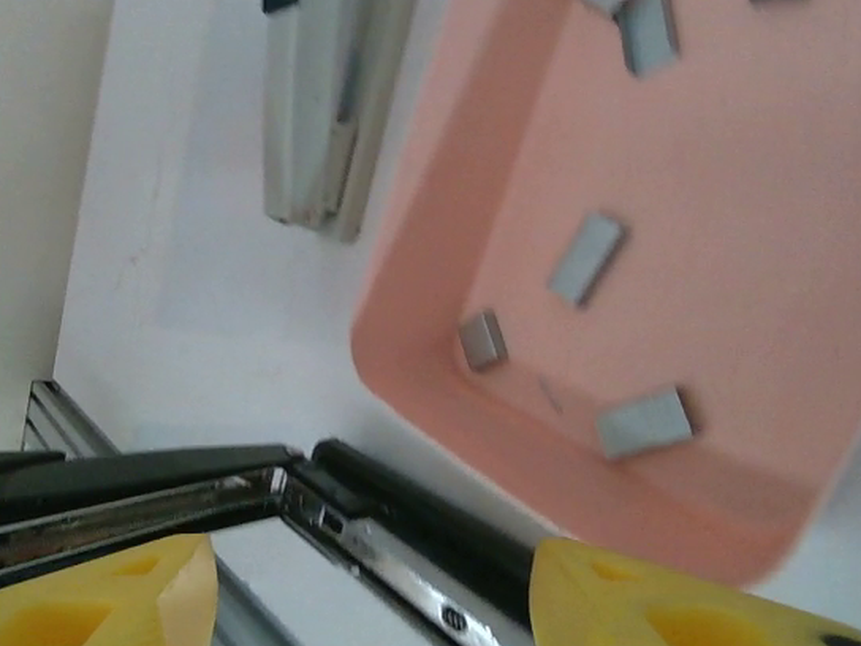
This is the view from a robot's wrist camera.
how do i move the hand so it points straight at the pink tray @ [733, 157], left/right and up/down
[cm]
To face the pink tray head-on, the hand should translate 9.0 centimetres right and 4.4 centimetres up.
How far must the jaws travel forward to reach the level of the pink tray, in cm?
Depth-wise, along the approach, the pink tray lies in front of the fingers by 9.1 centimetres.
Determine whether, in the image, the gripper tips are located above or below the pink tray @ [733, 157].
In the image, the gripper tips are below the pink tray @ [733, 157].
